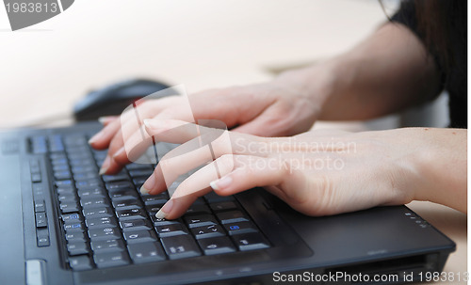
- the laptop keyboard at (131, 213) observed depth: 17.8 inches
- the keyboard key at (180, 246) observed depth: 16.2 inches
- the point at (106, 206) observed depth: 18.2 inches
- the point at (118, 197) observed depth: 18.8 inches
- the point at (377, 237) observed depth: 16.1 inches
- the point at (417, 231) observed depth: 16.3 inches
